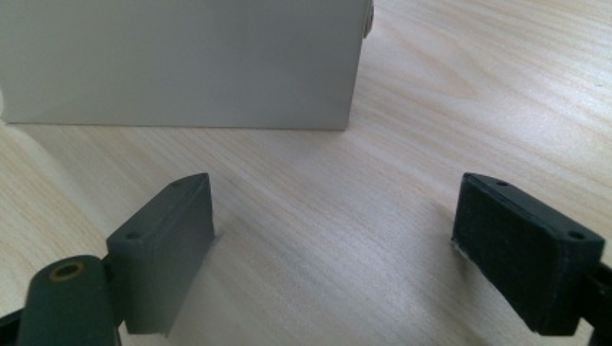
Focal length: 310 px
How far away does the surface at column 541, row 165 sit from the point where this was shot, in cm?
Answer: 12.0
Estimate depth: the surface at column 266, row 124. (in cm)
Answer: 12.9
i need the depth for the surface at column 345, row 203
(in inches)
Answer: 4.5
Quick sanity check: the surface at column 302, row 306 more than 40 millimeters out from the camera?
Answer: Yes
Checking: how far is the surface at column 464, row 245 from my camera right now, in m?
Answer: 0.090
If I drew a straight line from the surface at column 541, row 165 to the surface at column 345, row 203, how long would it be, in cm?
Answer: 7.8
